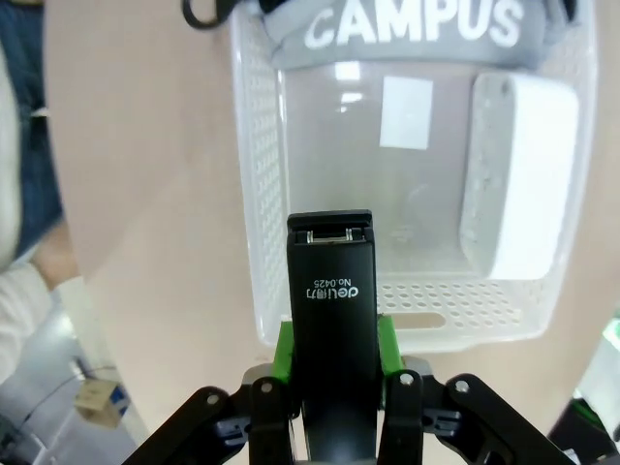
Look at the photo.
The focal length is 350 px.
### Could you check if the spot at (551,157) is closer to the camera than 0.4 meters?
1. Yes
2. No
1

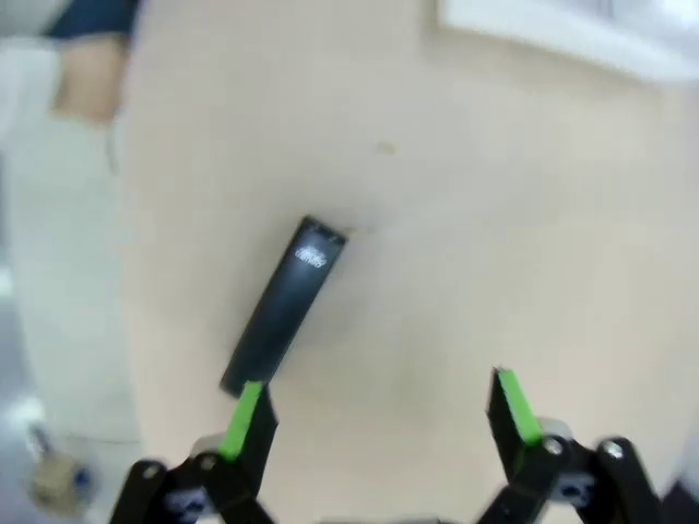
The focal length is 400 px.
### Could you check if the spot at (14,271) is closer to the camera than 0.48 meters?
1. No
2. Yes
1

